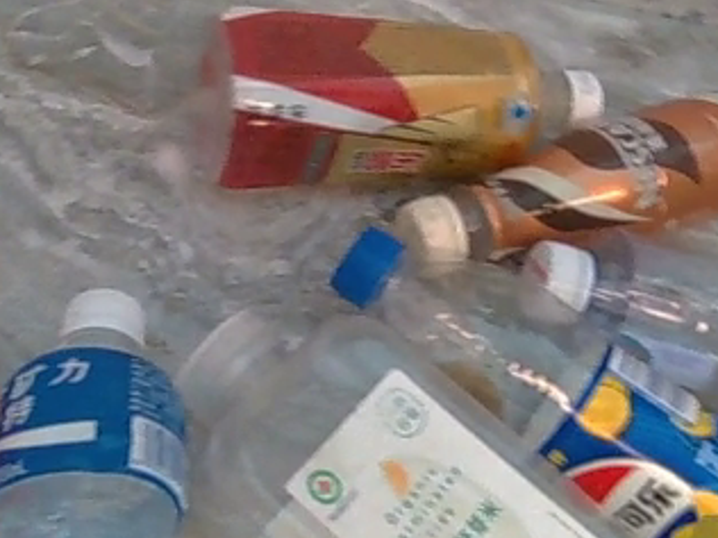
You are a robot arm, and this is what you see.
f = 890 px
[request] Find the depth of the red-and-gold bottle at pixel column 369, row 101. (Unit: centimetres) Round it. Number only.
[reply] 36
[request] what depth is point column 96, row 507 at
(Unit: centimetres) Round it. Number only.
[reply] 24
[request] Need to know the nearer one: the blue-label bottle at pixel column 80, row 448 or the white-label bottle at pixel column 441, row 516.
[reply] blue-label bottle
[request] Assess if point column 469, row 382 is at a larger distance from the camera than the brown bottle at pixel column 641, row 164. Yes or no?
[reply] no
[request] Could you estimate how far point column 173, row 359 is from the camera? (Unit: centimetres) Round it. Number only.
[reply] 34
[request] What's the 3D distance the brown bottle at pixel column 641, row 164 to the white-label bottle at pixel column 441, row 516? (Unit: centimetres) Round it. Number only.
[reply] 18
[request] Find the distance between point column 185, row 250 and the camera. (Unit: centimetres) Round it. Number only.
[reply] 37
